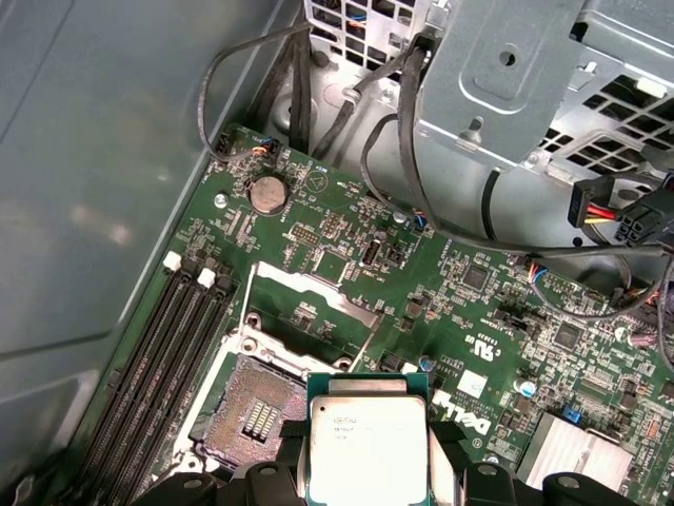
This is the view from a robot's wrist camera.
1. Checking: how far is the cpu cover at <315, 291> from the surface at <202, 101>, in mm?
My estimate is 112 millimetres.
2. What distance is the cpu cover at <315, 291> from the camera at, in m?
Around 0.231 metres.
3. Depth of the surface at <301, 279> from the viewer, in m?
Roughly 0.231 metres.
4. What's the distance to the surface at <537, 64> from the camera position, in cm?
The camera is 15.0 centimetres from the surface at <537, 64>.
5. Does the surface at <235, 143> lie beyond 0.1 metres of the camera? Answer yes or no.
yes
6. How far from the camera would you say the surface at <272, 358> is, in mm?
224 millimetres, roughly.
